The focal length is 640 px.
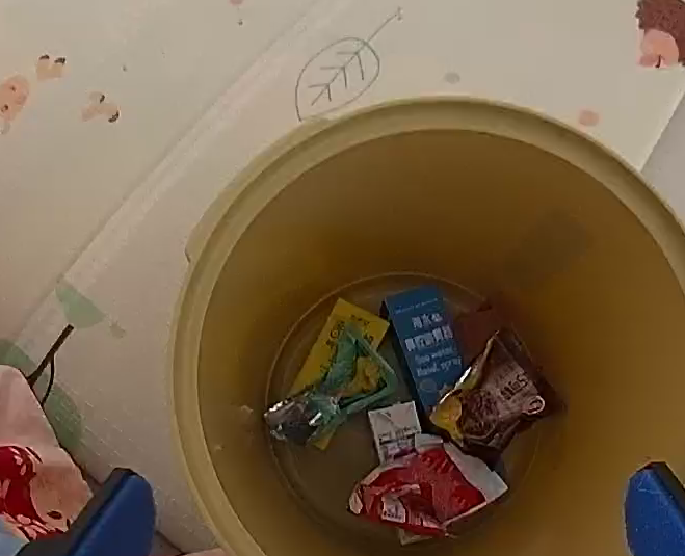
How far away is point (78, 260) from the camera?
0.57 m

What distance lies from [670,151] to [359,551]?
0.54 meters

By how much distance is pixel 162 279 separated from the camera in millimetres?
573

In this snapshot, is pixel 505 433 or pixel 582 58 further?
pixel 582 58

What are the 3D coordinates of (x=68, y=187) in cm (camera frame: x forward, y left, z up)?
(59.2, 27.4, 9.1)

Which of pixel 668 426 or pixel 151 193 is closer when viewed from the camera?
pixel 668 426

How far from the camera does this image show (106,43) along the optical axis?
0.64 m

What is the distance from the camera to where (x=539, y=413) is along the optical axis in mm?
490

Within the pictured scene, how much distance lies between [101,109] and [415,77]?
32.8cm

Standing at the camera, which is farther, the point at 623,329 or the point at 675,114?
the point at 675,114

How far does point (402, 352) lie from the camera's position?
510mm

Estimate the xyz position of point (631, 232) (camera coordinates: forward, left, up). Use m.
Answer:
(0.332, -0.161, 0.027)

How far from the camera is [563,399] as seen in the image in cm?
48.1

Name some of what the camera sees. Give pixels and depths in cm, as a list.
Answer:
- red wrapper [424,492]: 45.4 cm
- yellow-green wrapper [341,367]: 50.2 cm
- brown snack packet [497,403]: 48.8 cm
- blue carton [424,336]: 51.5 cm
- tan round bin [221,273]: 30.8 cm
- patterned play mat [180,24]: 64.9 cm

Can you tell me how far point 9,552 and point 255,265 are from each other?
20.1cm

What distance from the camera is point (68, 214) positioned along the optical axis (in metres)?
0.58

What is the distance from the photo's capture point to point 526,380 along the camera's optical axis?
1.614 ft

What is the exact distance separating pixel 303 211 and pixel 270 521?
0.579 feet
